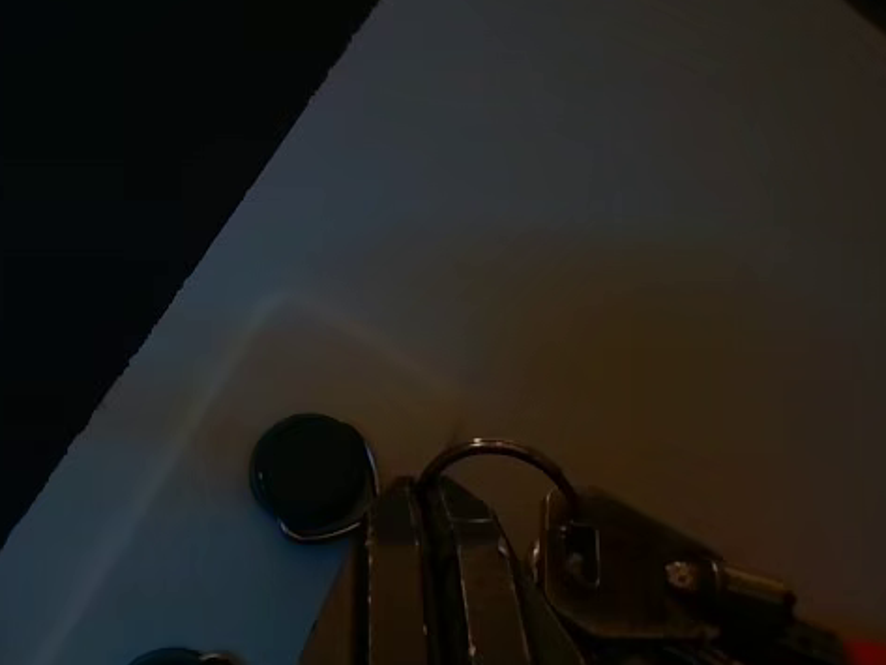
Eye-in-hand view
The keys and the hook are 55 mm apart.
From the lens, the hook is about 120 mm away.
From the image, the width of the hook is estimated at 20 mm.
